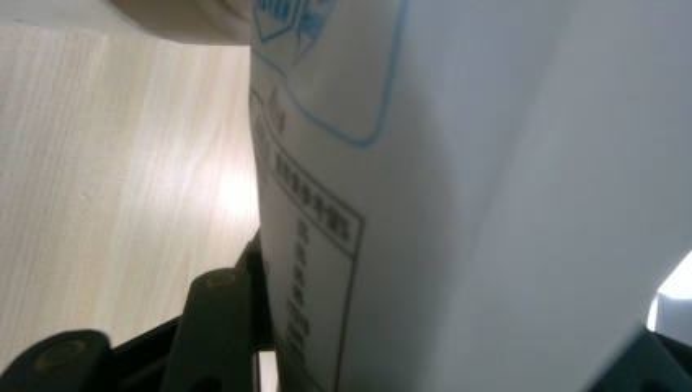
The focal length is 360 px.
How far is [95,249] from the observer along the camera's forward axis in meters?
0.151

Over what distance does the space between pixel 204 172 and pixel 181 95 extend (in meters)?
0.052

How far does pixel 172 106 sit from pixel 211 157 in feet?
0.164

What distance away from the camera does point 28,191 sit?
4.72 inches

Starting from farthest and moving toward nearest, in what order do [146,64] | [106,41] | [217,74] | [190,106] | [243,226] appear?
1. [243,226]
2. [217,74]
3. [190,106]
4. [146,64]
5. [106,41]

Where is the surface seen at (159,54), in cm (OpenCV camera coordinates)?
(-9.0, -6.8, 17.1)

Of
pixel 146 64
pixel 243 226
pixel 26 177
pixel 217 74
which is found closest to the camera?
pixel 26 177

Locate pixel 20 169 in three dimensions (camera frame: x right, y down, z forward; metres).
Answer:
(-0.108, -0.009, 0.117)

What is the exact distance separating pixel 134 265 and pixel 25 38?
0.106 m

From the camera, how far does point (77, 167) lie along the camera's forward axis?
5.39 inches

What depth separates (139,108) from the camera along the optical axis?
0.539 ft

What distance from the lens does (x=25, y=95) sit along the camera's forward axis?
115 mm

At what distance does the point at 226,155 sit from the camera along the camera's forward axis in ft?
0.818

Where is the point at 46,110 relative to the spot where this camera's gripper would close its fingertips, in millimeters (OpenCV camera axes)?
(-113, -36, 10)

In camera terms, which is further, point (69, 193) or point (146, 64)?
point (146, 64)

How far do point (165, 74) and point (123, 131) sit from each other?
0.132 feet

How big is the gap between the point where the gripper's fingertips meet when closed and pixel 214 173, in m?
0.160

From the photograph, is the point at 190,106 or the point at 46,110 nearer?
the point at 46,110

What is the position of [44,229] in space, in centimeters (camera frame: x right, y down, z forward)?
(-10.9, 1.2, 12.7)

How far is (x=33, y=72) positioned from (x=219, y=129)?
0.398ft

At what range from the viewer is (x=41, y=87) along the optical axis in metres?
0.119

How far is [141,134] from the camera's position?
0.549 feet

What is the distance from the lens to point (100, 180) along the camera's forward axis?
148 millimetres

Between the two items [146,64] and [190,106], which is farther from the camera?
[190,106]

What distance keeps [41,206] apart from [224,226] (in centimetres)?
14.0

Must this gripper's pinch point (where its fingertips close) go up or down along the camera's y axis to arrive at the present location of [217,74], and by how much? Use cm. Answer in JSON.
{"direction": "up", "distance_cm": 8.4}
